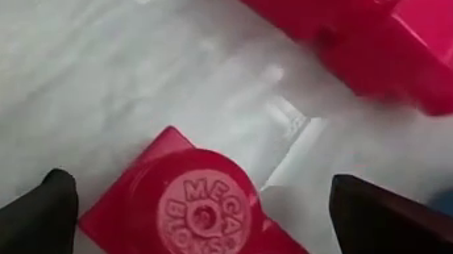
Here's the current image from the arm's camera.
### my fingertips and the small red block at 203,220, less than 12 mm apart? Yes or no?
No

